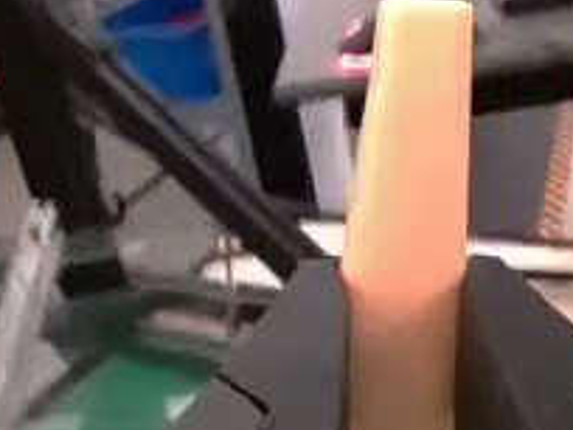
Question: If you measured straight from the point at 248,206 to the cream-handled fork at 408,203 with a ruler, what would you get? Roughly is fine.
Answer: Approximately 35 centimetres.

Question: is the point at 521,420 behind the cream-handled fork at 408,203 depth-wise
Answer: No.

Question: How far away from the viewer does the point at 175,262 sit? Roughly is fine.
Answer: Approximately 57 centimetres.

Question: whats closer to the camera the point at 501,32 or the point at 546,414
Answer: The point at 546,414.

